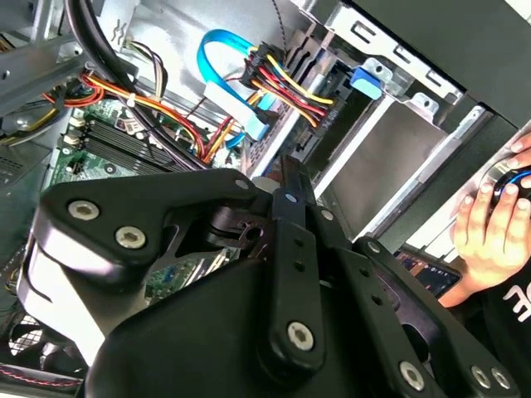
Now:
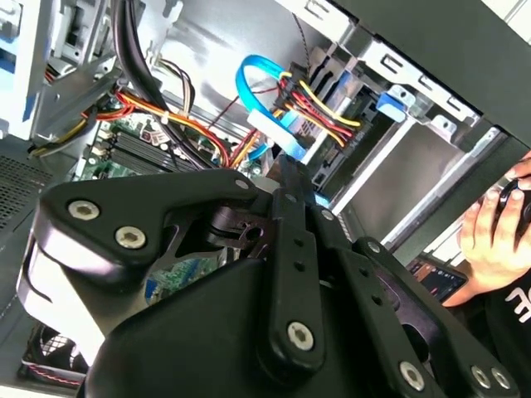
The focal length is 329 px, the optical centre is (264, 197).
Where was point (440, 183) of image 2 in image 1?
[422, 168]
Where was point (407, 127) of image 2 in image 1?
[386, 106]
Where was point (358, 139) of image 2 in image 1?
[331, 118]
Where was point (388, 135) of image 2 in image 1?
[365, 115]
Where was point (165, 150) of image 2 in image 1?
[141, 139]
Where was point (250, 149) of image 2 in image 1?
[227, 137]
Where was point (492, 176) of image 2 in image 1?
[477, 159]
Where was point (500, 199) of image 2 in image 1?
[494, 192]
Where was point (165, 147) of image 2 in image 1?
[141, 136]
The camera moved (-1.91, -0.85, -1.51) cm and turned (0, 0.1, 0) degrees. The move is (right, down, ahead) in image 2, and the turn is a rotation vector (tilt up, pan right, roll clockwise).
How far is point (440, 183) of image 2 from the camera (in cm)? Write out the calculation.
Same point in image 1: (422, 168)
Lens distortion: small
Without the rotation = (422, 168) rotated by (0, -0.1, 0) degrees = (421, 168)
Shift in x = 421 - 440 = -19 px
Pixels from centre = 421 - 264 = 157 px
Depth = (focal length * move right - pixels from centre * move ahead) / shift = (329 * (-1.91) - 157 * (-1.51)) / (-19) = (-628.39 - (-237.07)) / (-19) = -391.32 / (-19) = 20.6 cm
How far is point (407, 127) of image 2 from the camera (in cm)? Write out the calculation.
Same point in image 1: (386, 106)
Lens distortion: small
Without the rotation = (386, 106) rotated by (0, -0.1, 0) degrees = (385, 106)
Shift in x = 385 - 407 = -22 px
Pixels from centre = 385 - 264 = 121 px
Depth = (focal length * move right - pixels from centre * move ahead) / shift = (329 * (-1.91) - 121 * (-1.51)) / (-22) = (-628.39 - (-182.71)) / (-22) = -445.68 / (-22) = 20.3 cm
